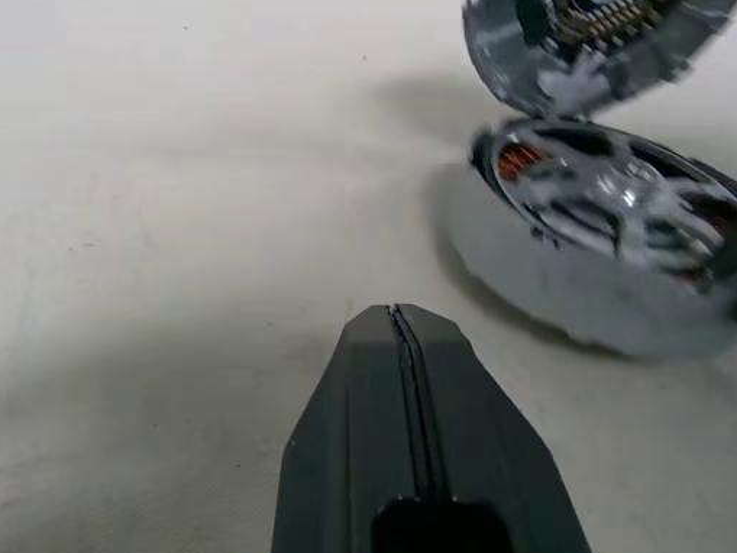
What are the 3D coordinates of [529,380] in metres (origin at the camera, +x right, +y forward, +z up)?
(0.042, 0.151, -0.027)

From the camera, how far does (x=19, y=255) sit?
0.510 ft

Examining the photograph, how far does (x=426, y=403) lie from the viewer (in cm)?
6.8

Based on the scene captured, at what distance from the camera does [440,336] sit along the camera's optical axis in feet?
0.263

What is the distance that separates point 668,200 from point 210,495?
14.4 cm

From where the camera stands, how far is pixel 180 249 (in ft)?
0.541

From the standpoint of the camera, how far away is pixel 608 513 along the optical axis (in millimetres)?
127

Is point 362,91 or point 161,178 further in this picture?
point 362,91

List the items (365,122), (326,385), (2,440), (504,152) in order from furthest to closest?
(365,122) → (504,152) → (2,440) → (326,385)

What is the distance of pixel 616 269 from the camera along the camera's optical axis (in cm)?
14.5

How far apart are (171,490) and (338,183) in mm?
115

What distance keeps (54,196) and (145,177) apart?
0.093ft

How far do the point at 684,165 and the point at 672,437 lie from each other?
85 millimetres

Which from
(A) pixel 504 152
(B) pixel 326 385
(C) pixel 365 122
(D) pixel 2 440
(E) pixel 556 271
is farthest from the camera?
(C) pixel 365 122

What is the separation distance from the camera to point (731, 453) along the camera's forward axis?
0.145 m

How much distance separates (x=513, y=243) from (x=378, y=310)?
72 mm

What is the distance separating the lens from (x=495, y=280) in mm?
160

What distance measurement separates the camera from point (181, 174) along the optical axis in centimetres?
18.9

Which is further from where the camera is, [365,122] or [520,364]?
[365,122]

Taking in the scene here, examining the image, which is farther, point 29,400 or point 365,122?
point 365,122

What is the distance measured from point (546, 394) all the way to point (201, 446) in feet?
0.282

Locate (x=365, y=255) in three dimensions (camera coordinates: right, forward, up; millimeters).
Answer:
(-1, 174, 6)

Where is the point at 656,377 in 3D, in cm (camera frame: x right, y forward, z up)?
(7.9, 16.0, -2.8)
